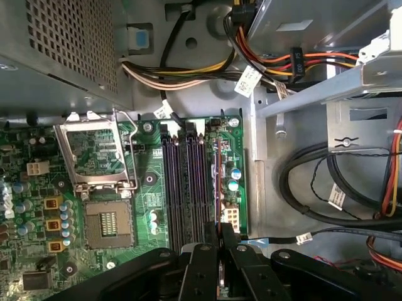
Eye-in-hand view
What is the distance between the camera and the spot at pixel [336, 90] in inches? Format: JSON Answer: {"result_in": 3.5}
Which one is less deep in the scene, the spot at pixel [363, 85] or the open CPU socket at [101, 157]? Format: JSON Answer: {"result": "spot at pixel [363, 85]"}
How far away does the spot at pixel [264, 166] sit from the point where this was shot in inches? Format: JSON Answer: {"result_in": 8.9}
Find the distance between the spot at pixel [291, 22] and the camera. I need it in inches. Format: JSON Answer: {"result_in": 5.7}
